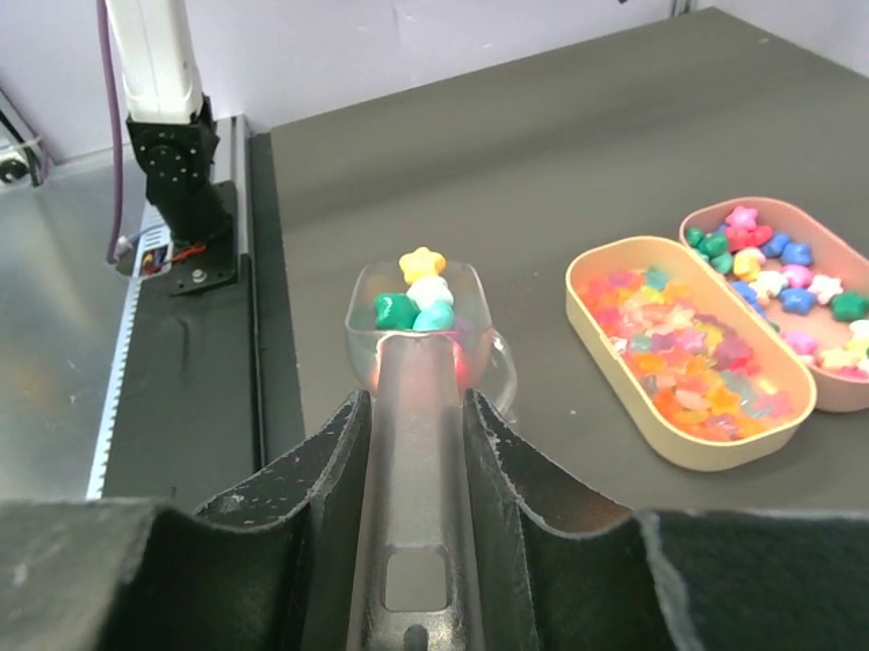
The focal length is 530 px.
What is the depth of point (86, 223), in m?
0.663
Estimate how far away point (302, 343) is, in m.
0.472
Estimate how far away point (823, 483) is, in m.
0.322
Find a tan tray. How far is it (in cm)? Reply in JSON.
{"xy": [693, 453], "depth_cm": 31.8}
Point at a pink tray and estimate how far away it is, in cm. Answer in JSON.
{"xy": [839, 393], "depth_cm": 33.1}
